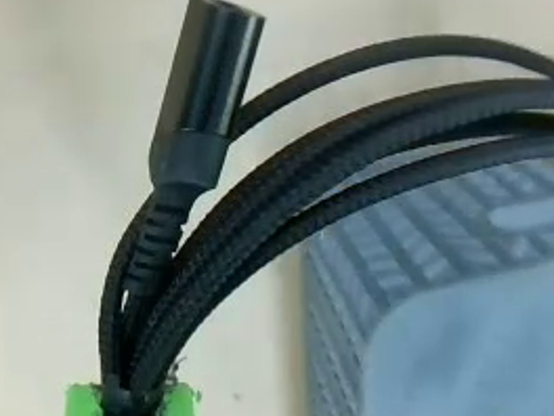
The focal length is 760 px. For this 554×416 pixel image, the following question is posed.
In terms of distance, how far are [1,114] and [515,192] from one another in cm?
22.3

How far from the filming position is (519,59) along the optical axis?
34.6 centimetres

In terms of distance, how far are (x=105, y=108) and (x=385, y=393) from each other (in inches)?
8.96

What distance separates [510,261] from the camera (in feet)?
0.859

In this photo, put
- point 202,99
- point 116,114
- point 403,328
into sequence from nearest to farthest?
point 202,99 < point 116,114 < point 403,328

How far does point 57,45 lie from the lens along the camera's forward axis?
0.303 meters

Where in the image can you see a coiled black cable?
(206, 93)

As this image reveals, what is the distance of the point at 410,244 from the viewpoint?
11.13 inches

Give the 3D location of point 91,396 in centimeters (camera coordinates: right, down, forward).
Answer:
(-3.6, 3.7, 14.4)

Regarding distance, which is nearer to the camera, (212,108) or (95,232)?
(212,108)

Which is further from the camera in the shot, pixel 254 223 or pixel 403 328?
pixel 403 328

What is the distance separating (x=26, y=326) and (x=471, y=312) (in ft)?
0.785

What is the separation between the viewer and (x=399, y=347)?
0.412 m

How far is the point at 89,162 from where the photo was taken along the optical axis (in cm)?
32.9

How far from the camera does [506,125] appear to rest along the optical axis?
0.141 meters

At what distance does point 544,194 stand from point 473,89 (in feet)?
0.627

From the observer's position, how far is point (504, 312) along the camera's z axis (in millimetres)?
420

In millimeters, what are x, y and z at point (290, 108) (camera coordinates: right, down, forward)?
(7, -45, 341)
